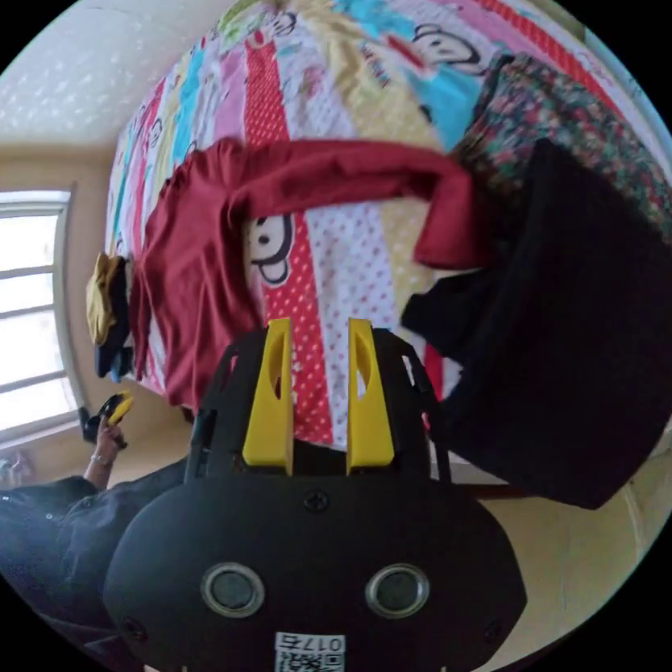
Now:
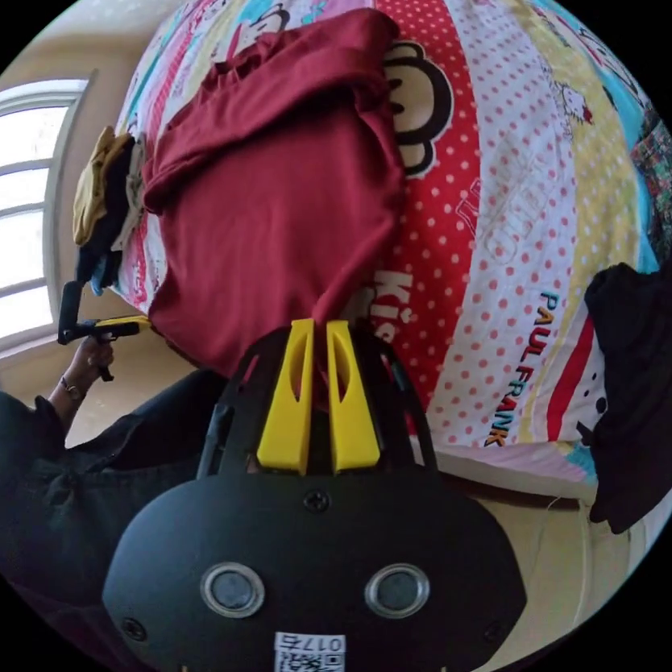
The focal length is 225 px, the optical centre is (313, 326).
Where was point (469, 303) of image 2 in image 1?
[328, 351]
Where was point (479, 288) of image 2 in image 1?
[331, 341]
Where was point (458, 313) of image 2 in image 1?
[324, 358]
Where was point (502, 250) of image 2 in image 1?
[338, 312]
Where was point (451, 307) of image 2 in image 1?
[319, 356]
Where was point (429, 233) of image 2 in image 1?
[295, 316]
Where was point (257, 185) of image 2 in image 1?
[210, 303]
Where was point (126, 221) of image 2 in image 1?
[131, 325]
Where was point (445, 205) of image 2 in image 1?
[300, 297]
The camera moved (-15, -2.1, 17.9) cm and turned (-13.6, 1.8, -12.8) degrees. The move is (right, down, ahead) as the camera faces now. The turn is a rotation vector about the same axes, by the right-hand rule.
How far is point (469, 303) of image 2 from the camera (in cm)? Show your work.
In image 1: (328, 351)
Lens distortion: too large to triangulate
Estimated depth ≈ 20.1 cm
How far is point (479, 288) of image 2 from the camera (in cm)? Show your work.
In image 1: (331, 341)
Lens distortion: too large to triangulate
Estimated depth ≈ 19.4 cm
